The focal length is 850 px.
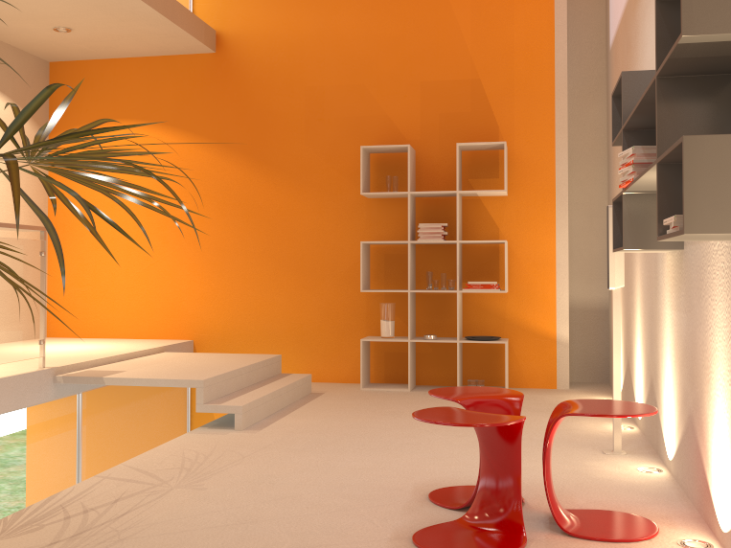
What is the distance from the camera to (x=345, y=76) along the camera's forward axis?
739 centimetres

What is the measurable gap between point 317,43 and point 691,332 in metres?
4.84

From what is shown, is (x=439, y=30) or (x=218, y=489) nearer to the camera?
(x=218, y=489)

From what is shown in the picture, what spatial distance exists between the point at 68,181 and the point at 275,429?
3942 millimetres

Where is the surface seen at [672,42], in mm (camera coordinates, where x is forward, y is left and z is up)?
(2720, -983, 742)

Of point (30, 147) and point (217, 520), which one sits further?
point (217, 520)

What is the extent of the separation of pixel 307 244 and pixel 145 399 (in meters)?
1.90

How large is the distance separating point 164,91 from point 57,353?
2.67 meters

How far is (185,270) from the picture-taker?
7676 mm

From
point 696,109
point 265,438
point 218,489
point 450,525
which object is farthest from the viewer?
point 265,438

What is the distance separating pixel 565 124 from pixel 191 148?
10.8ft

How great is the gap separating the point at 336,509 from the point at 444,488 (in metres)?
0.55

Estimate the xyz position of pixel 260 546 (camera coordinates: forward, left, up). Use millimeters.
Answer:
(2983, 368, -949)

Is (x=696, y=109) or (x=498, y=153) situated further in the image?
(x=498, y=153)

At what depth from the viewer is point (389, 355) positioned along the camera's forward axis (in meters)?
7.32

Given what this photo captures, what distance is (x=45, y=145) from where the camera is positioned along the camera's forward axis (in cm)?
216

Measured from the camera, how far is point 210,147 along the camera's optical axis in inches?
300

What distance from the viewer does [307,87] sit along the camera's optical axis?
746 cm

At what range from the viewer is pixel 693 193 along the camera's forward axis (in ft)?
7.41

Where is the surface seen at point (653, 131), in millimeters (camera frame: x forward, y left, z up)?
(3722, -1262, 623)

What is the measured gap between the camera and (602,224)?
747 centimetres

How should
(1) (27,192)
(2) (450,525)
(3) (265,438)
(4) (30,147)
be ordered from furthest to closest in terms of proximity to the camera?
(1) (27,192) → (3) (265,438) → (2) (450,525) → (4) (30,147)

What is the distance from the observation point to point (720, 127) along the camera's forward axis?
269cm
